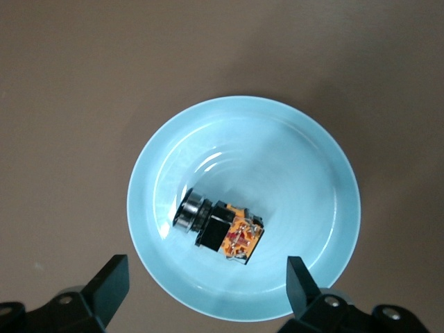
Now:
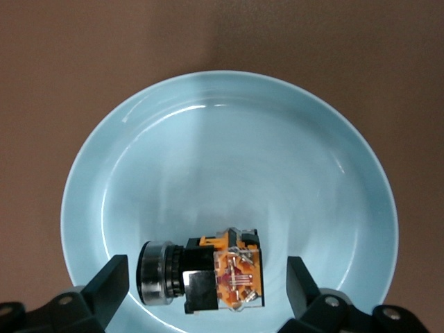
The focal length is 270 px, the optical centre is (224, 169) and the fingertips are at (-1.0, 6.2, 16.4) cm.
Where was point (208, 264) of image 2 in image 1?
[228, 221]
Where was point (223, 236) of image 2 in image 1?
[241, 210]
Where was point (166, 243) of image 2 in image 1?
[205, 195]
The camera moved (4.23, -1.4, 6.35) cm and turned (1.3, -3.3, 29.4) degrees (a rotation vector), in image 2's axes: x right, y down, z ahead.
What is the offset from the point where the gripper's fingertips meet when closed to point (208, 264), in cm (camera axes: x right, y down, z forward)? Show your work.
Same point in image 1: (228, 221)
Lens distortion: small
Corrected for the turn = (228, 221) rotated by (-1.3, 3.3, -29.4) degrees = (270, 215)
Disparity in x = 270 - 208 = 62 px
Pixels from centre = 270 - 224 = 46 px
Depth = (focal length * move right - pixels from centre * move ahead) / disparity = (270 * 4.23 - 46 * 6.35) / 62 = (1142.1 - 292.1) / 62 = 850 / 62 = 13.7 cm
Right of the camera = (x - centre x) * depth / focal length = (208 - 224) * 13.7 / 270 = -0.8 cm
Down from the camera = (y - centre y) * depth / focal length = (264 - 169) * 13.7 / 270 = 4.8 cm
Offset = (right, down, depth) - fingertips = (-0.8, 4.8, 13.7) - (-1.0, 6.2, 16.4) = (0.2, -1.4, -2.7) cm
Would closing now pinch that exact spot? maybe
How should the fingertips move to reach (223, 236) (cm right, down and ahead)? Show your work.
Same point in image 1: (241, 210)
Lens distortion: small
Corrected for the turn = (241, 210) rotated by (-1.3, 3.3, -29.4) degrees = (276, 199)
Disparity in x = 276 - 223 = 53 px
Pixels from centre = 276 - 224 = 52 px
Depth = (focal length * move right - pixels from centre * move ahead) / disparity = (270 * 4.23 - 52 * 6.35) / 53 = (1142.1 - 330.2) / 53 = 811.9 / 53 = 15.3 cm
Right of the camera = (x - centre x) * depth / focal length = (223 - 224) * 15.3 / 270 = -0.1 cm
Down from the camera = (y - centre y) * depth / focal length = (236 - 169) * 15.3 / 270 = 3.8 cm
Offset = (right, down, depth) - fingertips = (-0.1, 3.8, 15.3) - (-1.0, 6.2, 16.4) = (0.9, -2.4, -1.1) cm
Would closing now pinch that exact spot? no
